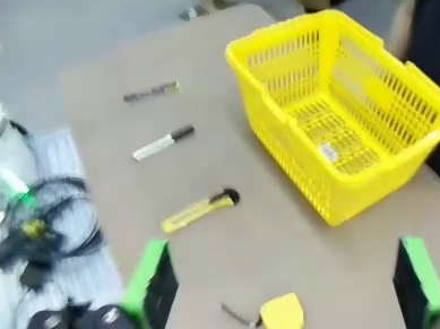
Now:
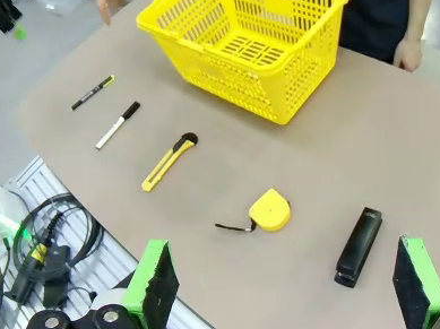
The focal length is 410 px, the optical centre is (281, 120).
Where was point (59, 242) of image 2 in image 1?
[55, 226]
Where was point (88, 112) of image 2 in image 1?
[139, 113]
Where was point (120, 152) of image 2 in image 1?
[154, 174]
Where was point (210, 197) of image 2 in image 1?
[228, 270]
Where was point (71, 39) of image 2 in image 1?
[153, 3]
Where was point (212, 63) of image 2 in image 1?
[288, 138]
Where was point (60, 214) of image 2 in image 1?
[69, 198]
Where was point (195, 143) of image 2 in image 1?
[235, 203]
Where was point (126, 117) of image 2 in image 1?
[175, 137]
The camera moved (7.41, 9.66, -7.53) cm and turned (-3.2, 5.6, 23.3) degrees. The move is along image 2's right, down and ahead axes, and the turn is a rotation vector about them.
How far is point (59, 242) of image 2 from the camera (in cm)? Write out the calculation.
Match in image 1: (55, 226)
Lens distortion: too large to triangulate
Depth ≈ 85.0 cm
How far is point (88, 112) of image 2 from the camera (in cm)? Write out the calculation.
Match in image 1: (139, 113)
Lens distortion: too large to triangulate
Depth ≈ 89.1 cm
